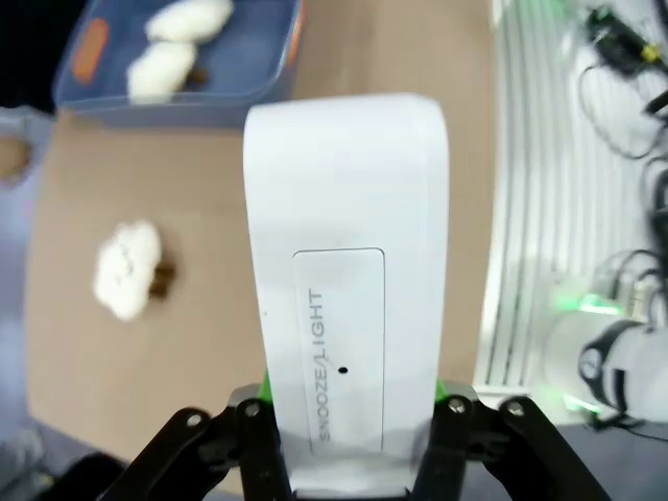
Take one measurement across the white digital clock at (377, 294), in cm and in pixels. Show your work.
Actual size ≈ 4.6 cm
Edges: (258, 301), (444, 291)
Size in the image = √((444 − 258)² + (301 − 291)²) = 186 px
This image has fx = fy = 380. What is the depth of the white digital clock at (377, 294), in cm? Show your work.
Depth = focal length × actual size ÷ size in the image = 380 × 4.6 ÷ 186 = 9.4 cm
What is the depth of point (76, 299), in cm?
40.7
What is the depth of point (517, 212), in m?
0.540
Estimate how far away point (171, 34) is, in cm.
36.3
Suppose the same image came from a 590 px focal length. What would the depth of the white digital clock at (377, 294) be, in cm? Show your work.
Depth = focal length × actual size ÷ size in the image = 590 × 4.6 ÷ 186 = 14.6 cm
